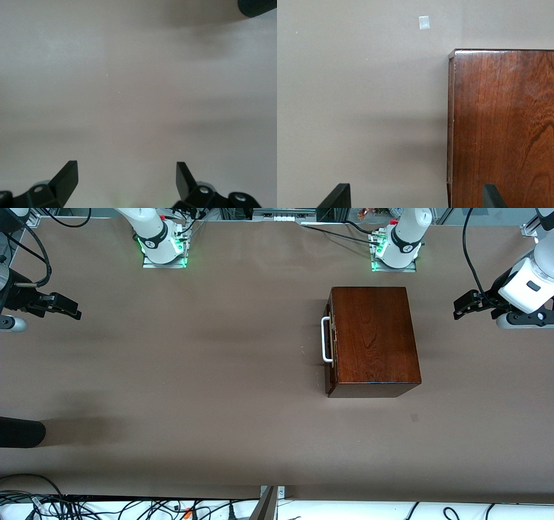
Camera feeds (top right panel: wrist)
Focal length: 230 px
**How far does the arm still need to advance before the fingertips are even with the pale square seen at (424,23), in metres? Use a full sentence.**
Only counting the approach direction, the pale square seen at (424,23) is forward of the fingertip plane by 0.391 metres.

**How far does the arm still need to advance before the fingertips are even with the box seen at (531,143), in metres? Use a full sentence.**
Only counting the approach direction, the box seen at (531,143) is forward of the fingertip plane by 0.202 metres.

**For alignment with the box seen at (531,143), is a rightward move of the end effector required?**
Yes

